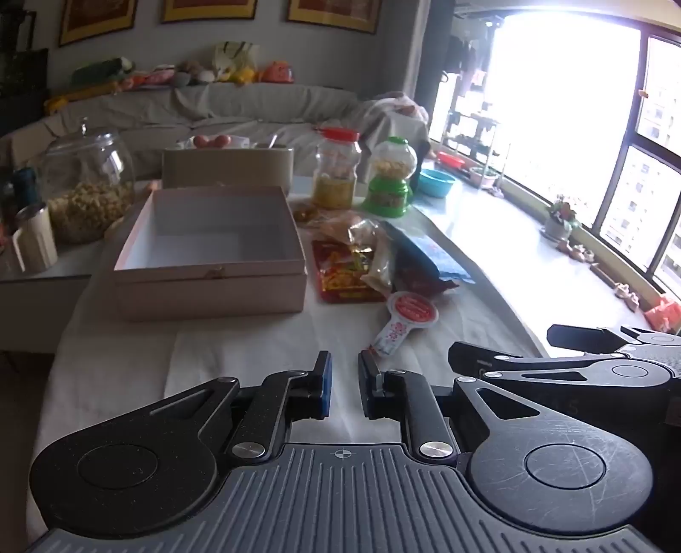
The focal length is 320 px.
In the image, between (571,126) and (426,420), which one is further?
(571,126)

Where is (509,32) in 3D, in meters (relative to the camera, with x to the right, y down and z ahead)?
(1.747, -2.576, 2.182)

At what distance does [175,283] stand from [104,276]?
0.505 ft

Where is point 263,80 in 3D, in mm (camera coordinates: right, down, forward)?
(-539, -1403, 1860)

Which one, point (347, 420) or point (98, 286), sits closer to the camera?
point (347, 420)

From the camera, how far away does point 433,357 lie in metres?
0.32

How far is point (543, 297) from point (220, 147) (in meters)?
1.73

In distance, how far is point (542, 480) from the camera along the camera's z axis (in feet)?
0.14

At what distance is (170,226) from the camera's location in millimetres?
437

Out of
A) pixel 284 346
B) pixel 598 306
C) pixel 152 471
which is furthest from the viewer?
pixel 598 306

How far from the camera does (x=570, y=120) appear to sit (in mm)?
2077

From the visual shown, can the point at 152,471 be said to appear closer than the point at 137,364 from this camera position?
Yes

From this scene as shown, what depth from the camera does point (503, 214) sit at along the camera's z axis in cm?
257.9

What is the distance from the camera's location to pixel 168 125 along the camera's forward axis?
1.63 metres

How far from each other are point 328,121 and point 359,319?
1.83 metres

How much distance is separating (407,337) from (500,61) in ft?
11.56

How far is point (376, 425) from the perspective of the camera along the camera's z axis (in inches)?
9.81

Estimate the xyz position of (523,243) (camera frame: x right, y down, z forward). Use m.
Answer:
(1.372, -0.281, 2.104)

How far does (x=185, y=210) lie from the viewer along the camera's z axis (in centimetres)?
43.5

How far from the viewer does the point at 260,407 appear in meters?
0.07

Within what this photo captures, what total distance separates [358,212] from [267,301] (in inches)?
12.70

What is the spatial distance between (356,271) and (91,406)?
0.34 metres

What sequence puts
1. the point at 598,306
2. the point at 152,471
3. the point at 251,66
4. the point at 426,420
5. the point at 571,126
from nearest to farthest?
the point at 152,471
the point at 426,420
the point at 598,306
the point at 251,66
the point at 571,126
